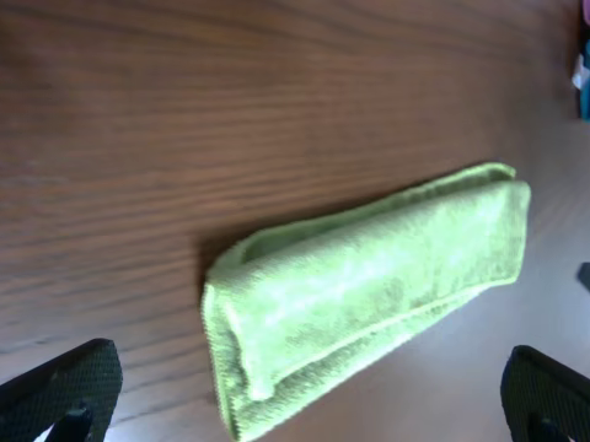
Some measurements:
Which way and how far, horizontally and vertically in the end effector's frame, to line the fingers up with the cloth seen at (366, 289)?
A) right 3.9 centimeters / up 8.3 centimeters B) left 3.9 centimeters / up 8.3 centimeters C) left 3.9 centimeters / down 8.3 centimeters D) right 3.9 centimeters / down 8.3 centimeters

D

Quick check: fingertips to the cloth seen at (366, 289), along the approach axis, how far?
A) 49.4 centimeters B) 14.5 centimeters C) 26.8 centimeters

B

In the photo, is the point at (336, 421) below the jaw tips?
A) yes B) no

A

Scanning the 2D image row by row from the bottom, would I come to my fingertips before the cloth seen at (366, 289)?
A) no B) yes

B

